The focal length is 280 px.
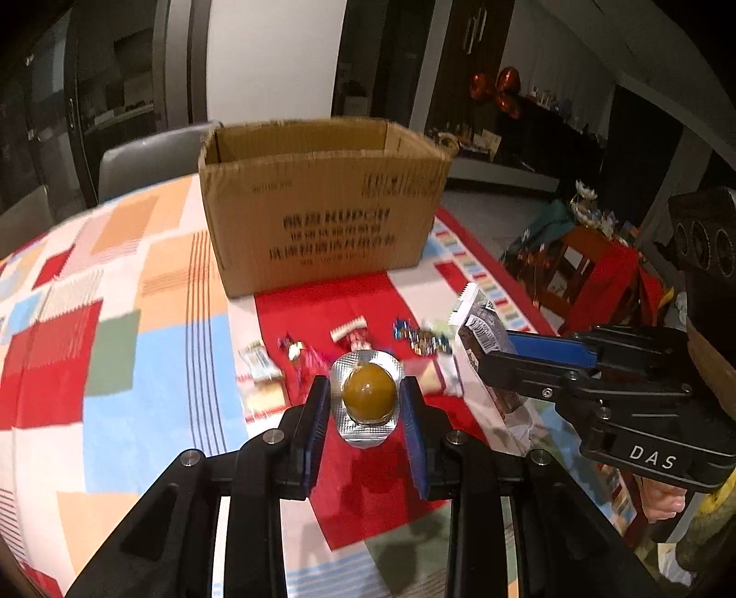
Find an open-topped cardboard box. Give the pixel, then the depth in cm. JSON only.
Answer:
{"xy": [321, 197], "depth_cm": 22.6}

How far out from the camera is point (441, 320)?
0.30 meters

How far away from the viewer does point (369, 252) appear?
302 millimetres

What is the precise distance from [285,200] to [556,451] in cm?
34.7

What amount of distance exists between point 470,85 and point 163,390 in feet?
9.25

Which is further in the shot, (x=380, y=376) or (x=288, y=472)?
(x=380, y=376)

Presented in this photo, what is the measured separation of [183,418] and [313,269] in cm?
19.5

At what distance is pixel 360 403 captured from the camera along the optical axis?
0.11m

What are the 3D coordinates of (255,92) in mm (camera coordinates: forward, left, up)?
(905, 488, 982)

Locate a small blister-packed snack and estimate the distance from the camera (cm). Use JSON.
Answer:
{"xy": [366, 395], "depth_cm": 11.5}

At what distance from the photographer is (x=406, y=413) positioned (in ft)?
0.33

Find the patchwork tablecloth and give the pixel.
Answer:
(115, 322)

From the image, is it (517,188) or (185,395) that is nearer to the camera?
(185,395)

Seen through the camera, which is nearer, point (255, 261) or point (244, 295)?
point (255, 261)

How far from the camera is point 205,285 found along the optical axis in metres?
0.29

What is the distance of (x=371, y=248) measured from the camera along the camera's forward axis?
0.30 meters

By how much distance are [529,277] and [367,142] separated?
1.322 feet

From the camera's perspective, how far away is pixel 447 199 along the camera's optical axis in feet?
7.36

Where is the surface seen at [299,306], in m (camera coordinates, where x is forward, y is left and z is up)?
(0.290, 0.068, 0.006)

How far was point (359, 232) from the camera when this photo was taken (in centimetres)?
27.4
